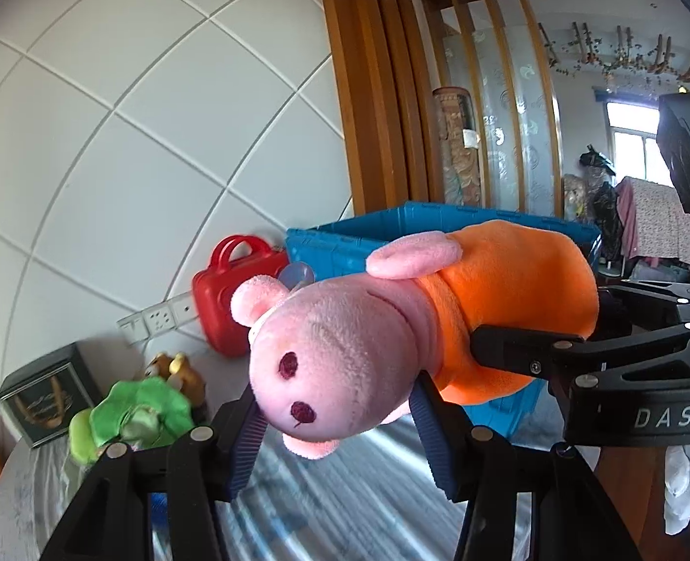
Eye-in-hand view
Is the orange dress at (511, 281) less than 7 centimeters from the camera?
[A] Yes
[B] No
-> [B] No
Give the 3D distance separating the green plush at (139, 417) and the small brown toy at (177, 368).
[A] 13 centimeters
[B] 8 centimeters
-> [A] 13 centimeters
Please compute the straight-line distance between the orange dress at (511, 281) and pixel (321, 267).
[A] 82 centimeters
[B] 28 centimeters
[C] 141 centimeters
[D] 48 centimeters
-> [D] 48 centimeters
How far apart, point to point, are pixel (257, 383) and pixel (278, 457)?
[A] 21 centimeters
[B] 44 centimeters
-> [B] 44 centimeters
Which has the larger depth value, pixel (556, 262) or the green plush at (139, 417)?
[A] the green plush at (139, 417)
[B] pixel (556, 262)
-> [A] the green plush at (139, 417)
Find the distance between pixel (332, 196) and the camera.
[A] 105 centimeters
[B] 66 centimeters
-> [A] 105 centimeters
